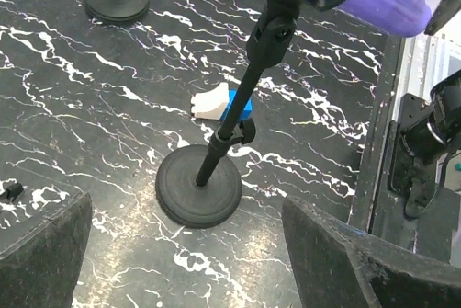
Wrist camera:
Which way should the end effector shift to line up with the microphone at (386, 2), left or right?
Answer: right
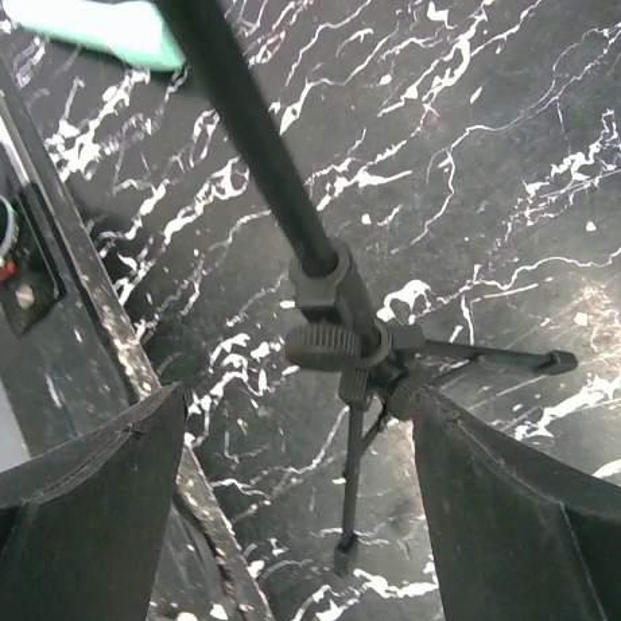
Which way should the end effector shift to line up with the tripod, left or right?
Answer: right
